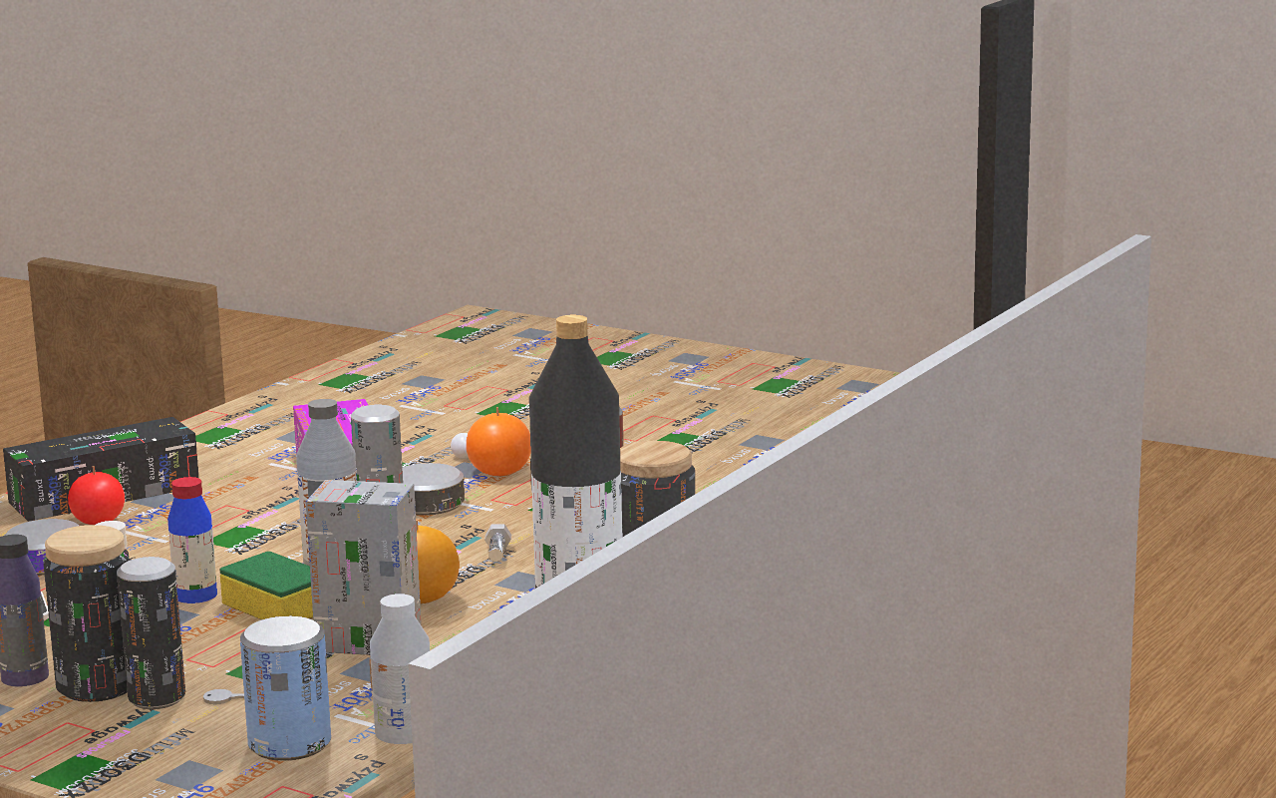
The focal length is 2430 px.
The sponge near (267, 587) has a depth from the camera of 2.42 metres.
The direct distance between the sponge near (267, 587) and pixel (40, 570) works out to 0.30 metres.
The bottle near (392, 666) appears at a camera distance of 2.14 metres.
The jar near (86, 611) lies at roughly 2.23 metres from the camera.
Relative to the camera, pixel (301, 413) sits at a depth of 2.88 metres.
